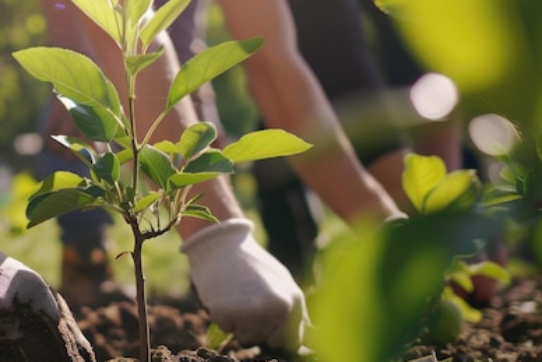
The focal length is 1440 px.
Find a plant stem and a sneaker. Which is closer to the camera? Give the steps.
Plant stem: at (141, 312), depth ~ 118.1 cm
Sneaker: at (90, 280), depth ~ 224.9 cm
Depths: 118.1 < 224.9
Answer: plant stem
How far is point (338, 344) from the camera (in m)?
0.797
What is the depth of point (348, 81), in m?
2.154
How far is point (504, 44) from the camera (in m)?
0.770
